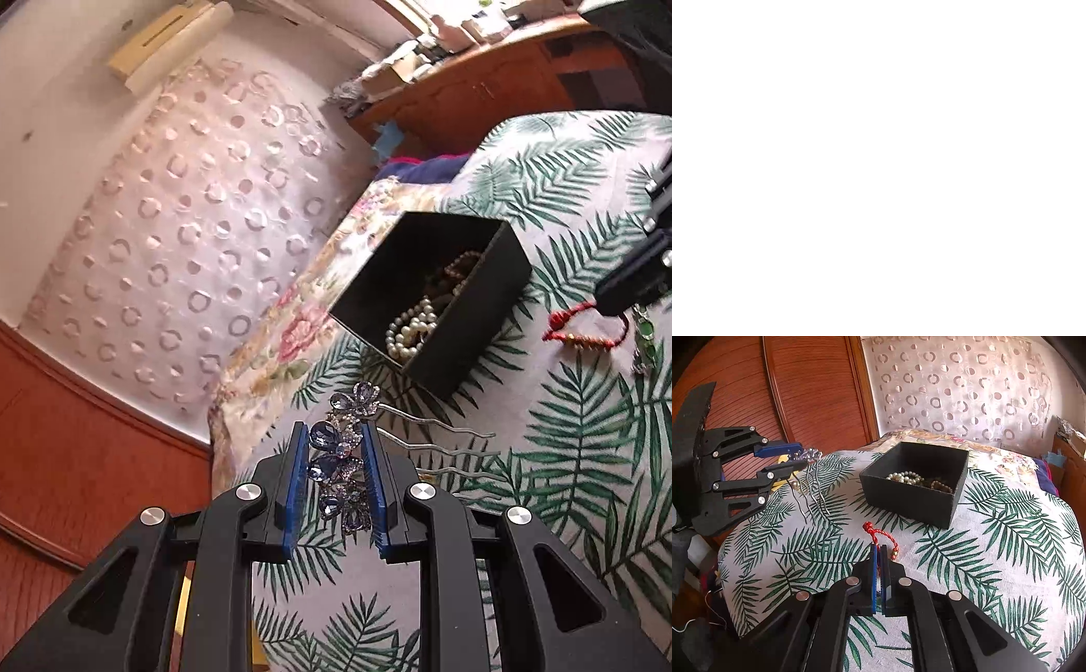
depth at the hair comb seen at (813, 491)	31cm
more distant of the black open box seen at (905, 501) / the patterned curtain seen at (956, 387)	The patterned curtain
the hair comb seen at (813, 491) / the patterned curtain seen at (956, 387) distance	194cm
measured distance the black open box seen at (905, 501) to the palm-leaf cloth seen at (995, 542)	13cm
lens-to-palm-leaf cloth seen at (995, 542) distance	15cm
sensor-to-wooden wardrobe seen at (801, 387) distance	66cm
